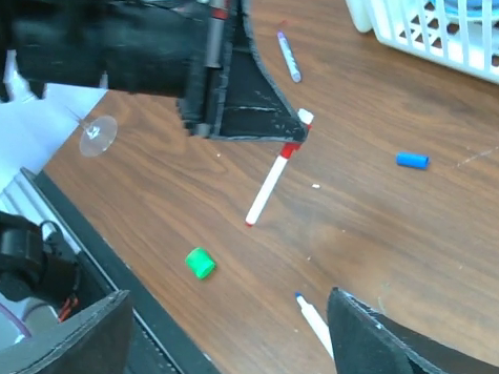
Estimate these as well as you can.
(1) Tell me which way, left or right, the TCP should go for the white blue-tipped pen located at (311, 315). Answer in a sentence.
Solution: I'd say right.
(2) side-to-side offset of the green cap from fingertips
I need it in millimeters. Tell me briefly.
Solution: Maybe 35 millimeters to the left.
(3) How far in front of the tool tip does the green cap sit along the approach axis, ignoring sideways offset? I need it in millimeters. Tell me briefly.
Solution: Still 217 millimeters.
